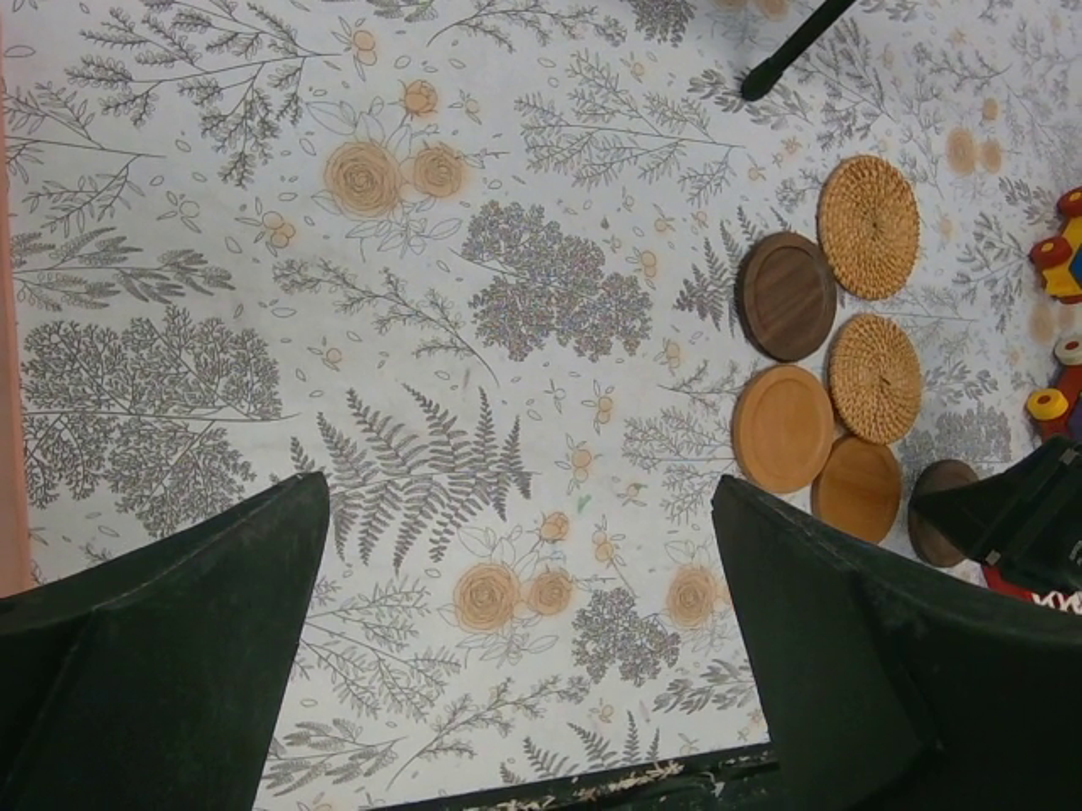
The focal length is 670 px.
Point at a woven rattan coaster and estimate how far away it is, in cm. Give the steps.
Location: (869, 223)
Edges: (868, 156), (868, 298)
Size in the image = 298 - 156 = 142 px
Physical size: about 10.6 cm
Depth = focal length * physical size / size in the image = 670 * 10.6 / 142 = 50.0 cm
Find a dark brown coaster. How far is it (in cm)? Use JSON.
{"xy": [949, 473], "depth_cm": 54.1}
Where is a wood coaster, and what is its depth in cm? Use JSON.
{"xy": [783, 421], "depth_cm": 46.3}
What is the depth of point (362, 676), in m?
0.351
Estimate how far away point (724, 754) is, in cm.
46.0
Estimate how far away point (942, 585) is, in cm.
8.6
